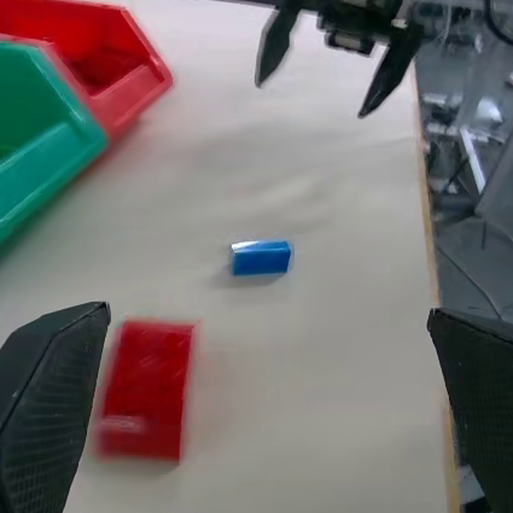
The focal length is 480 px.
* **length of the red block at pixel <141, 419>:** 5.3 centimeters
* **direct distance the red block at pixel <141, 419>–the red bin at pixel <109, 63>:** 31.6 centimeters
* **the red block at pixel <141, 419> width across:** 2.8 centimeters
